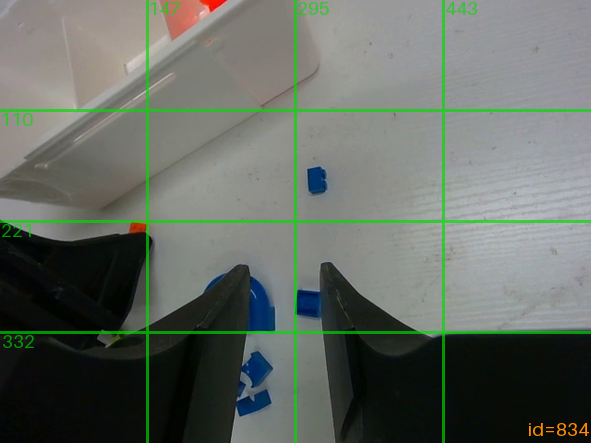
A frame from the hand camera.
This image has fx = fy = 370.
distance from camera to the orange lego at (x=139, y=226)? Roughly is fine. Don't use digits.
Thirty centimetres

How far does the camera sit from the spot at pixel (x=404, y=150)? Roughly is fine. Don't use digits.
Twenty-three centimetres

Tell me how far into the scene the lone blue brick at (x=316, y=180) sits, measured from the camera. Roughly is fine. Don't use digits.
Twenty-four centimetres

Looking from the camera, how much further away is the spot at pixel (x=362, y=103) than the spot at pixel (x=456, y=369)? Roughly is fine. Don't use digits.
Twenty-two centimetres

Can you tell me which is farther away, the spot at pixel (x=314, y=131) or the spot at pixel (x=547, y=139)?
The spot at pixel (x=314, y=131)

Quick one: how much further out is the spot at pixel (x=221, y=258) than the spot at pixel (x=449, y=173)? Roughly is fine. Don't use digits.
Five centimetres

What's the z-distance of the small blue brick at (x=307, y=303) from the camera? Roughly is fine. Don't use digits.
Twenty-three centimetres

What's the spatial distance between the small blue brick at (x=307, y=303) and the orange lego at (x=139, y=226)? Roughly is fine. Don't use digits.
Sixteen centimetres

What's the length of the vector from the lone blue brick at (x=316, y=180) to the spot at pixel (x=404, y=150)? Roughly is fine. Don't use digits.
Six centimetres

